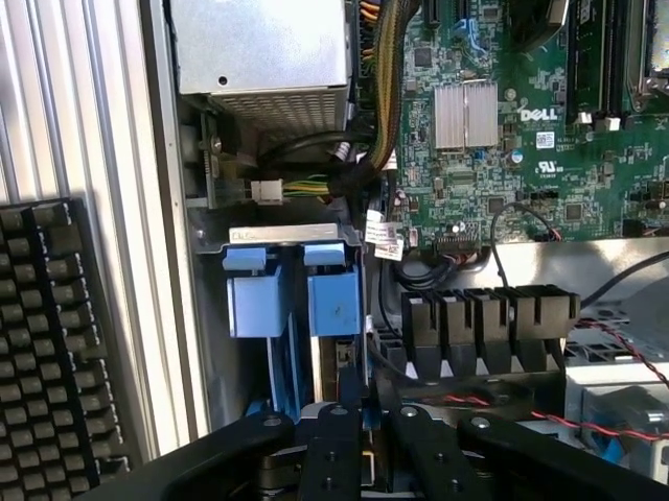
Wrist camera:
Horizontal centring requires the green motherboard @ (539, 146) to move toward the left.
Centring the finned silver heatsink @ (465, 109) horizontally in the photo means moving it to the left.
